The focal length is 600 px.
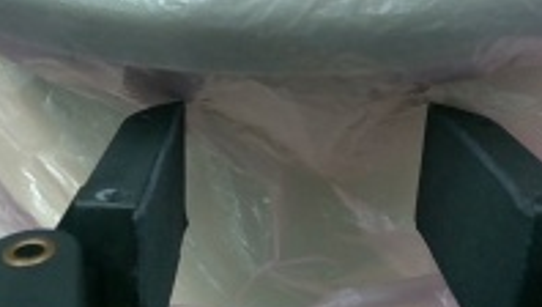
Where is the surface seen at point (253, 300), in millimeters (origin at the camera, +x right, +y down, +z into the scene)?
(-4, 32, 134)

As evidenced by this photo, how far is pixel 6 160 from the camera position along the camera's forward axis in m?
0.139

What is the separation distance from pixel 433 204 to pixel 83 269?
54 mm

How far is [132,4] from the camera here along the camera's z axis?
77 mm

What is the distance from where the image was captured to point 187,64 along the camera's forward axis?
0.266 feet

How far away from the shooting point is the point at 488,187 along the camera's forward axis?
0.258ft

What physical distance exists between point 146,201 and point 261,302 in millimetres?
71

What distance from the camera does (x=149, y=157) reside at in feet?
0.258

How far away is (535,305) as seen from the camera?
7.4 centimetres

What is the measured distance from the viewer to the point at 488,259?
0.261 feet

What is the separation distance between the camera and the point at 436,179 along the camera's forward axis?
94 millimetres

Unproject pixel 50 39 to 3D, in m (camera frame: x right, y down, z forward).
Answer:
(-0.032, -0.016, 0.083)

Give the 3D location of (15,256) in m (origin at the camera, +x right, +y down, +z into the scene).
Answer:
(-0.027, 0.011, 0.063)

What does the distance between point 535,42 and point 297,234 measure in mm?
57

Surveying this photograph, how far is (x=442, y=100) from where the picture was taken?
94mm

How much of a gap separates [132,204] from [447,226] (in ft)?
0.157

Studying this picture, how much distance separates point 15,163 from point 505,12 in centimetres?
11.1
